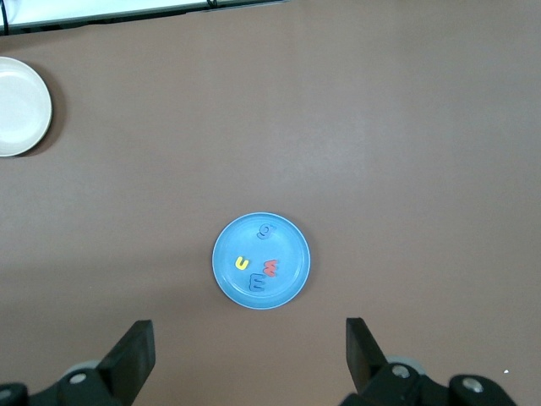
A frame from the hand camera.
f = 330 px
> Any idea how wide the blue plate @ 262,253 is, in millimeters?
197 millimeters.
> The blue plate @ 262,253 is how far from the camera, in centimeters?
68.0 centimeters.
